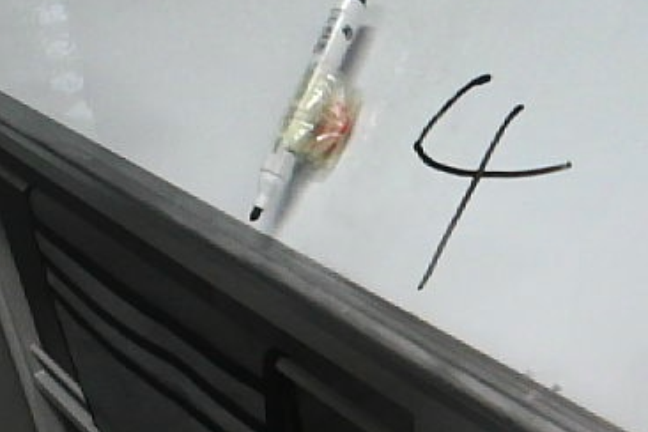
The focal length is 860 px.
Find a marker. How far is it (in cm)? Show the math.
Location: (317, 96)
Edges: (293, 98), (349, 122)
Size in the image = √((349 − 293)² + (122 − 98)²) = 61 px
Physical size ≈ 3.0 cm
Distance from the camera = focal length × physical size ÷ size in the image = 860 × 3.0 ÷ 61 = 42.3 cm
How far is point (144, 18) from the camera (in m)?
0.592
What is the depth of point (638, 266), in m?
0.332
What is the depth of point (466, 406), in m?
0.357
